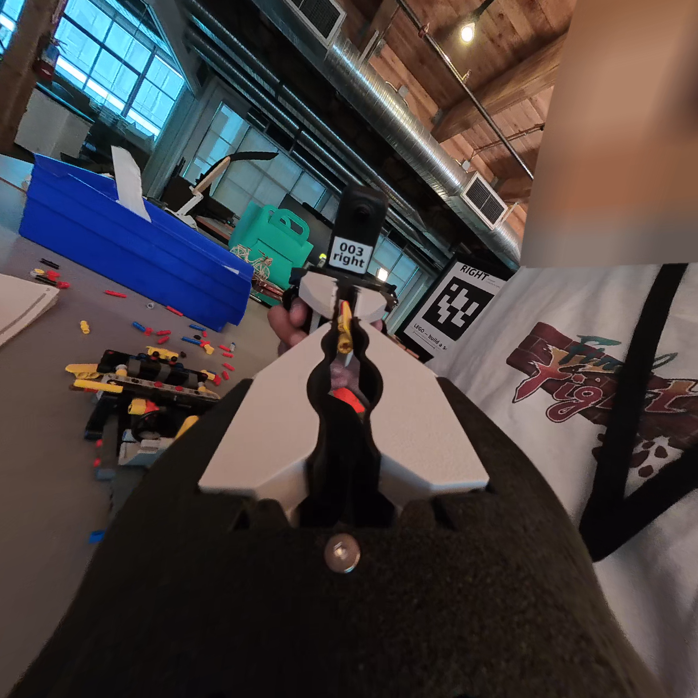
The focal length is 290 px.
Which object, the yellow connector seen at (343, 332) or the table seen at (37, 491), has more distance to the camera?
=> The table
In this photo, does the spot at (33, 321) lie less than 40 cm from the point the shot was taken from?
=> Yes
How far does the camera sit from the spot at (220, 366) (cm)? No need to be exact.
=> 39 cm
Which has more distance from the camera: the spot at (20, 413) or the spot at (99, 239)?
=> The spot at (99, 239)
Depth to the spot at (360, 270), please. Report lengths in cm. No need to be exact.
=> 31 cm
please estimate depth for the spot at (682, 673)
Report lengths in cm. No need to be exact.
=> 14 cm
